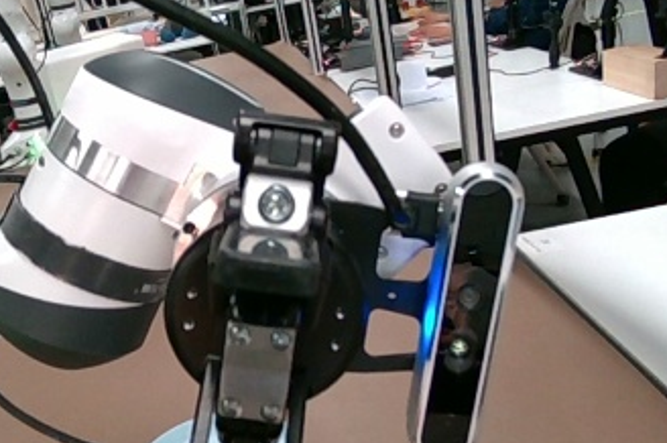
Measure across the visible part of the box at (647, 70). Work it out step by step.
Physical size ≈ 12.5 cm
Opposite edges: (647, 45), (647, 96)
Size in pixels = 96 - 45 = 51 px
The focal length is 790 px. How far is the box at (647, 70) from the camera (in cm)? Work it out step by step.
Distance from the camera = focal length × physical size / size in pixels = 790 × 12.5 / 51 = 193.6 cm
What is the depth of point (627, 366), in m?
0.87
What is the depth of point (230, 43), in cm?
32.9
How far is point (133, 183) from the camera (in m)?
0.35
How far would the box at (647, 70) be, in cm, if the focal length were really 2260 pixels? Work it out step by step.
Distance from the camera = focal length × physical size / size in pixels = 2260 × 12.5 / 51 = 553.9 cm
